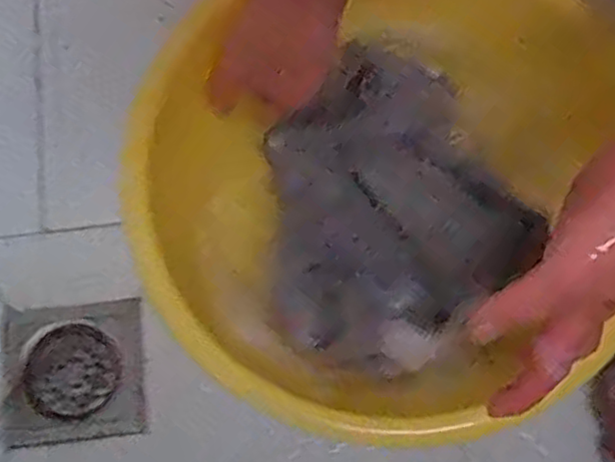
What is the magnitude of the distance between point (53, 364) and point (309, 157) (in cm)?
25.0

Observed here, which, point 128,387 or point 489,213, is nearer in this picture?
point 489,213

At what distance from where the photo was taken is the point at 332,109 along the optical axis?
0.486 metres

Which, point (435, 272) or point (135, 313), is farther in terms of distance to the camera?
point (135, 313)

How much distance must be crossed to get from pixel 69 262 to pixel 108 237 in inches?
1.37

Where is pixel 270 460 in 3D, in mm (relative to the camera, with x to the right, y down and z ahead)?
(-27, 169, 502)

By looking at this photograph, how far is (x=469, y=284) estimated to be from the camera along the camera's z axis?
17.57 inches

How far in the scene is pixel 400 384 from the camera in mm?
435

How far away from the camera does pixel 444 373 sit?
1.409ft

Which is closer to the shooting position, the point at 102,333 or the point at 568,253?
the point at 568,253

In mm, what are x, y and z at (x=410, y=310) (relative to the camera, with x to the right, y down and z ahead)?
(68, 52, 453)

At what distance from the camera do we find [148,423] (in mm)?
508

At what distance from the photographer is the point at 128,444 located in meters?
0.504

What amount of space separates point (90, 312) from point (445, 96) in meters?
0.306

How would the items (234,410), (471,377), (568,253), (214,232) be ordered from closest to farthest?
(568,253), (471,377), (214,232), (234,410)

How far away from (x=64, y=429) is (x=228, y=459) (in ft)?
0.409

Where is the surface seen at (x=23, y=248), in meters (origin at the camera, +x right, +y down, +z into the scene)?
(-0.219, 0.013, 0.528)

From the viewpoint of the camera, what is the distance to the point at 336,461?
50.0cm

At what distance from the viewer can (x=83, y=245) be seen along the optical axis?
0.531 meters

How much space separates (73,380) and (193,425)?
0.324 feet

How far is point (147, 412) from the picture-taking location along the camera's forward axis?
510 millimetres

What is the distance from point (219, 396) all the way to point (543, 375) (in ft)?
0.829

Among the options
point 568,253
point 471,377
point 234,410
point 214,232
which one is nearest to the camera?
point 568,253
